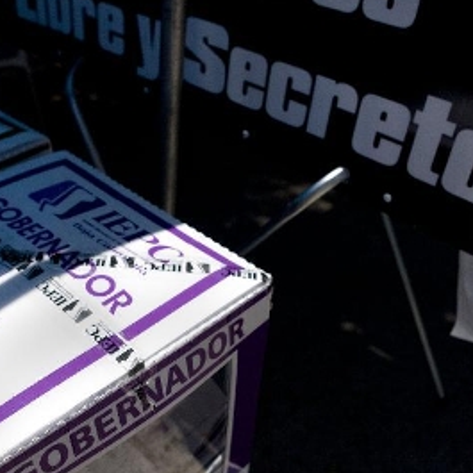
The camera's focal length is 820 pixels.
[INFO] sensor-to-metal stand leg @ [413, 304] distance (metres): 1.40
